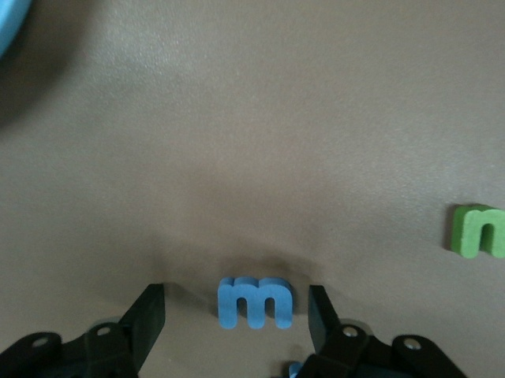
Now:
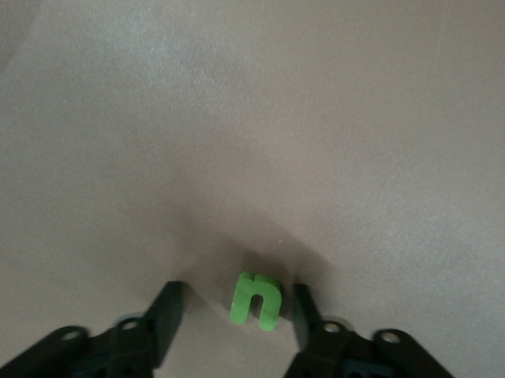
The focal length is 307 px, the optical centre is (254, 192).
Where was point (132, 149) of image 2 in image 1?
[320, 109]
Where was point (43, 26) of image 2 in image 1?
out of view
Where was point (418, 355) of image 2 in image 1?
on the gripper
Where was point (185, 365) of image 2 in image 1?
[407, 318]
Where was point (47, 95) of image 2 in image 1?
[215, 72]
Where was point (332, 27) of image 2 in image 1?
out of view
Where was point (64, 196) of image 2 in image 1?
[253, 177]
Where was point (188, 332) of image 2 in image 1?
[407, 284]
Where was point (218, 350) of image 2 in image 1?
[440, 294]
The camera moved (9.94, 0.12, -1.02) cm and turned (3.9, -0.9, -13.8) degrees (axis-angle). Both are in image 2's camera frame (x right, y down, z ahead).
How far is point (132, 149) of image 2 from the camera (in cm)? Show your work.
Match in image 1: (320, 109)
Lens distortion: small
With the camera's turn undone = (320, 109) rotated by (-3.9, 0.9, 13.8) degrees = (339, 149)
Disparity in x = 339 − 132 = 207 px
Pixels from centre = 339 − 254 = 85 px
Depth = (focal length × move right − pixels from centre × move ahead) ÷ disparity = (307 × 9.94 − 85 × (-1.02)) ÷ 207 = (3051.58 − (-86.7)) ÷ 207 = 3138.28 ÷ 207 = 15.2 cm
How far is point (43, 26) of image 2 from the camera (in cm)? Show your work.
Match in image 1: out of view, so can't triangulate
Estimated depth ≈ 14.6 cm
